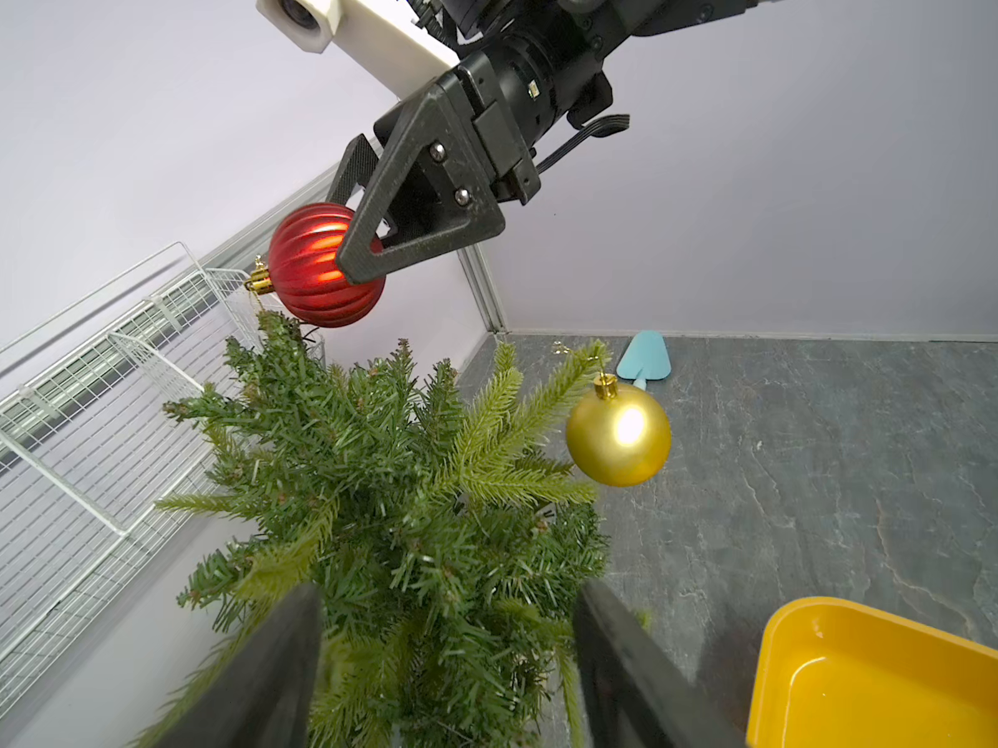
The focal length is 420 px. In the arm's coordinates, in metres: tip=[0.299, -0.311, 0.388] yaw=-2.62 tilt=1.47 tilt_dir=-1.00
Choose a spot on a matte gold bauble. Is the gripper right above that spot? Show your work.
Matte gold bauble: at (617, 427)
Going straight down, the gripper lands: below the picture
Offset right in the picture ≈ 0.068 m
Offset up in the picture ≈ 0.128 m
Picture right, in the arm's axes = (cos(yaw), sin(yaw)) = (cos(-2.62), sin(-2.62)) = (-0.867, -0.498)
Picture up, in the arm's axes = (-sin(yaw), cos(yaw)) = (0.498, -0.867)
Move = offset right · picture right + offset up · picture up = 0.068 · (-0.867, -0.498) + 0.128 · (0.498, -0.867) = (0.005, -0.145) m
New position = tip + move = (0.299, -0.311) + (0.005, -0.145) = (0.304, -0.456) m
Length of the move = √(0.005² + (-0.145)²) = 0.145 m
Lined up (within 0.02 m)? 0.145 ≥ 0.02, so no
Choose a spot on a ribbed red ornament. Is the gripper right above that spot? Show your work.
Ribbed red ornament: at (314, 289)
Going straight down, the gripper lands: below the picture
Offset right in the picture ≈ -0.043 m
Offset up in the picture ≈ 0.124 m
Picture right, in the arm's axes = (cos(yaw), sin(yaw)) = (cos(-2.62), sin(-2.62)) = (-0.867, -0.498)
Picture up, in the arm's axes = (-sin(yaw), cos(yaw)) = (0.498, -0.867)
Move = offset right · picture right + offset up · picture up = -0.043 · (-0.867, -0.498) + 0.124 · (0.498, -0.867) = (0.099, -0.086) m
New position = tip + move = (0.299, -0.311) + (0.099, -0.086) = (0.398, -0.397) m
Length of the move = √(0.099² + (-0.086)²) = 0.131 m
Lined up (within 0.02 m)? 0.131 ≥ 0.02, so no
